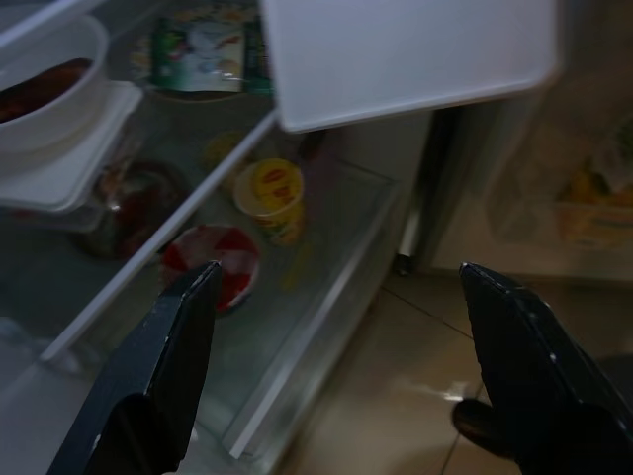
For the yellow cup, the width is 8.1cm.
The yellow cup sits 50.4cm from the camera.
